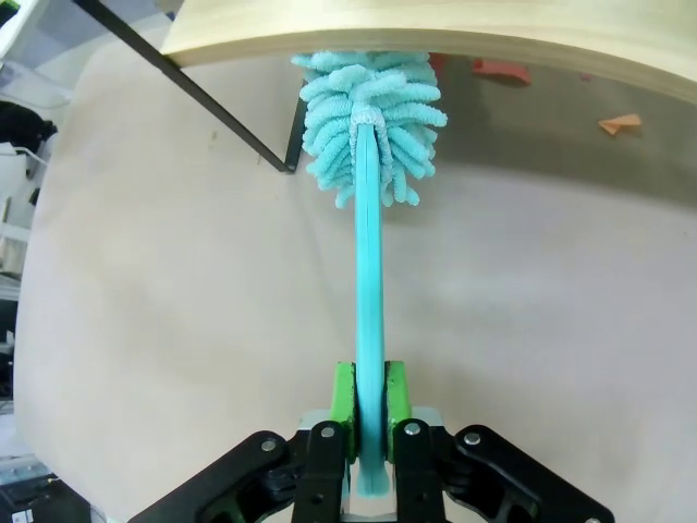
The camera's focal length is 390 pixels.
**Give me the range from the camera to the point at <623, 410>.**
8.7 inches

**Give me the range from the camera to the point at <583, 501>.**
2.7 inches

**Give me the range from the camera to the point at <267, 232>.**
12.3 inches

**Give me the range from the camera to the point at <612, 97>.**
9.8 inches

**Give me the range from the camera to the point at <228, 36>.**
5.9 inches

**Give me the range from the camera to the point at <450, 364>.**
10.3 inches

